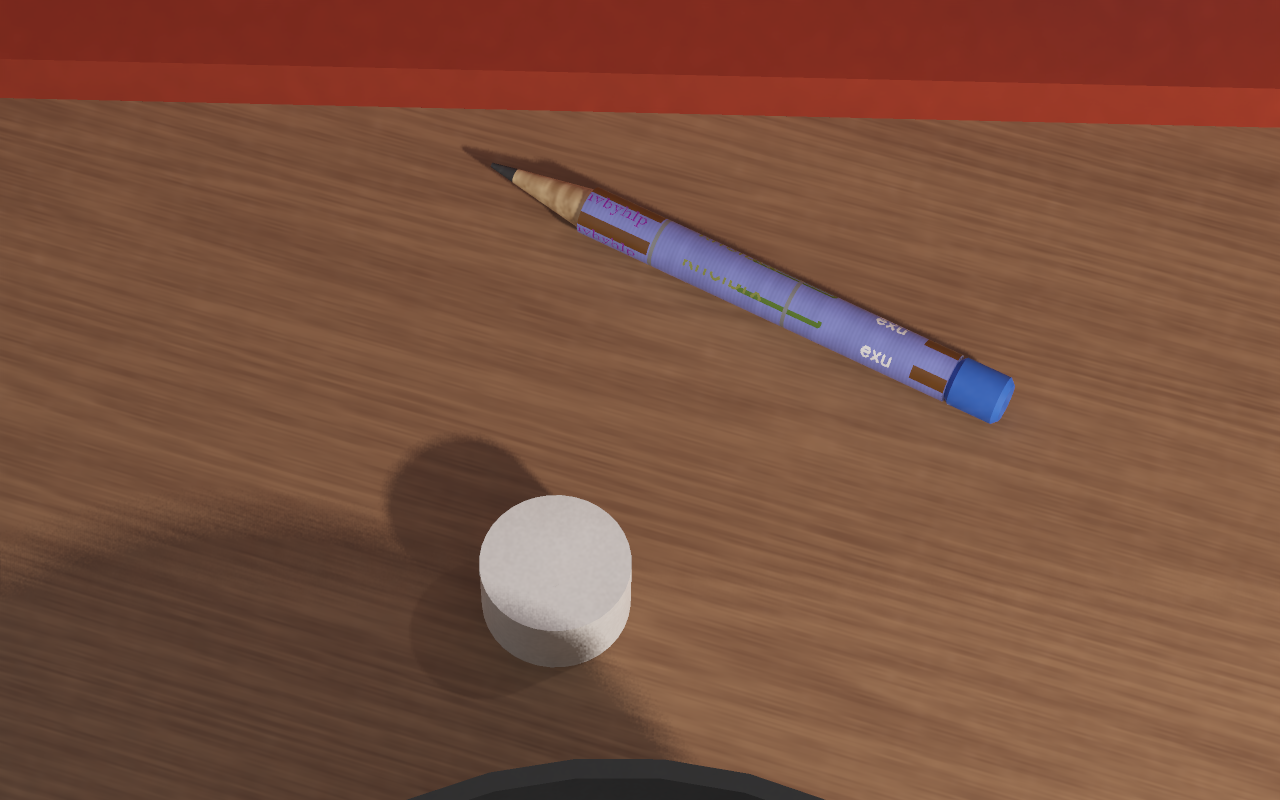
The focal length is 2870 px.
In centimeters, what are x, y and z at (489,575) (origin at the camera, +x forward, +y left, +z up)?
(46.5, 2.4, -2.8)

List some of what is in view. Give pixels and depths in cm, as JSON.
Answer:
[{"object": "pen", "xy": [774, 295], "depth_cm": 50.0}]

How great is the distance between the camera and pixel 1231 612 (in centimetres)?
47.9

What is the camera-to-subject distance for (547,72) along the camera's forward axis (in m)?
0.519

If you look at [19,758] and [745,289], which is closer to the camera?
[19,758]

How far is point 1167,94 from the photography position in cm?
52.2

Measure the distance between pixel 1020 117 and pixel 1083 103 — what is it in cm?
1.2

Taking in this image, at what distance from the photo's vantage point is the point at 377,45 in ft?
1.711

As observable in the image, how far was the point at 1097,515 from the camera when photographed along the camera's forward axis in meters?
0.488

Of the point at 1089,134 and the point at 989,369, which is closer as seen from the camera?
the point at 989,369

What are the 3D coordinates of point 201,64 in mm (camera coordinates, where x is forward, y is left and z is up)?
(519, 79, 61)

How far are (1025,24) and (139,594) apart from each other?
0.624ft

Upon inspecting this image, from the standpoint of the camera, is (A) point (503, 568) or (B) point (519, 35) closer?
(A) point (503, 568)

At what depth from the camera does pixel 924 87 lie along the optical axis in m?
0.521

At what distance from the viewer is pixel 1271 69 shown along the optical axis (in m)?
0.522

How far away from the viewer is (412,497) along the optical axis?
1.602 feet

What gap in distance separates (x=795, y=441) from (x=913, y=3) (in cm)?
9.0

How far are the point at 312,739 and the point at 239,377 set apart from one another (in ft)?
0.230
